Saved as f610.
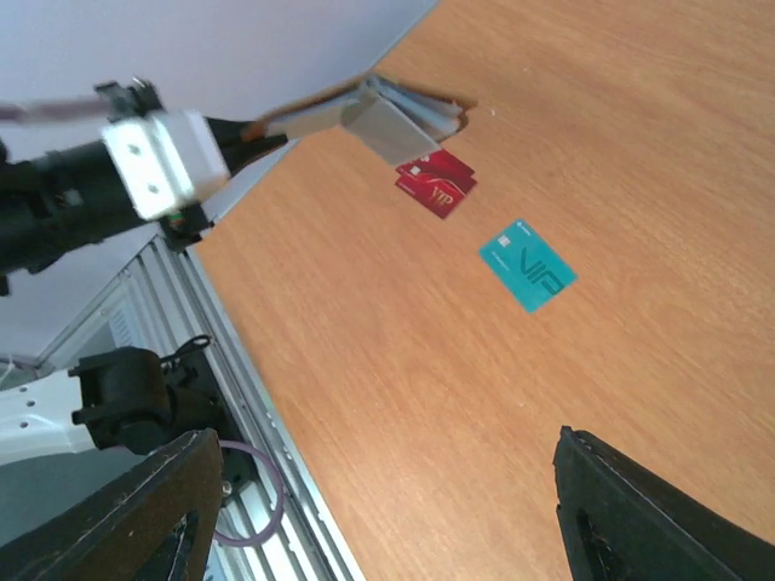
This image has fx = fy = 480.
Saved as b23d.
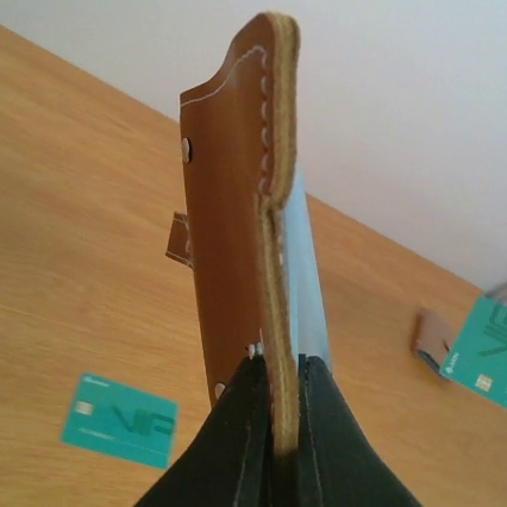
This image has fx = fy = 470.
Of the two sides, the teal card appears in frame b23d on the left.
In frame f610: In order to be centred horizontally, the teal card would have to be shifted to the left.
